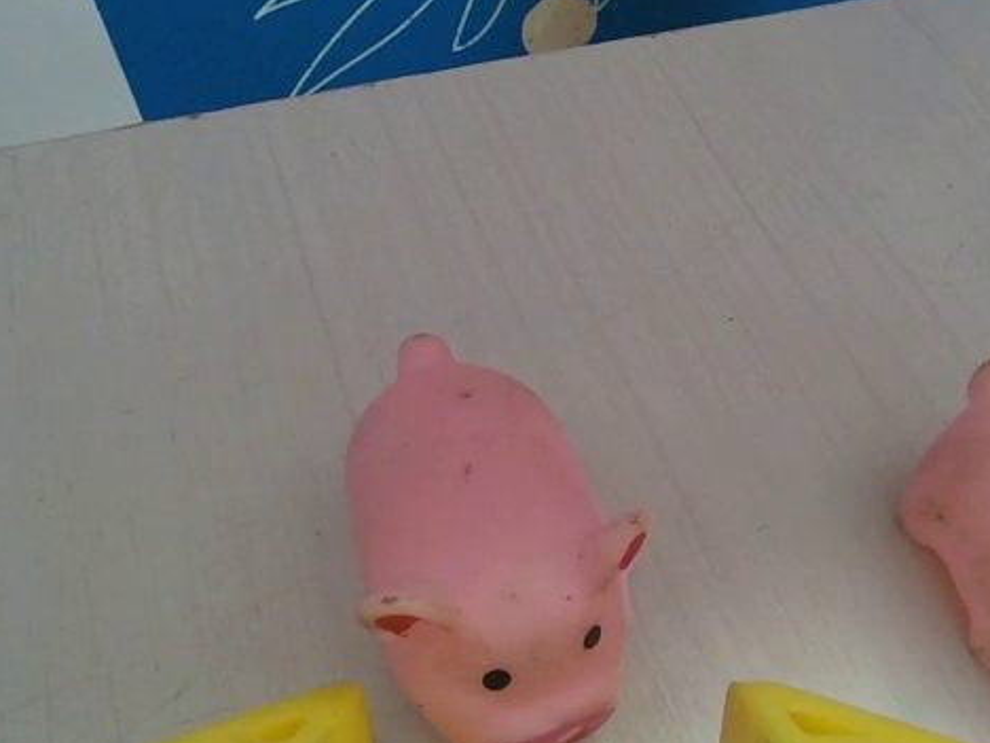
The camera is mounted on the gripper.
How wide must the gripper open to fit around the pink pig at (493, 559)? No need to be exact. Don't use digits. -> Three centimetres
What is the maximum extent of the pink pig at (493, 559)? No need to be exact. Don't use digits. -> Four centimetres
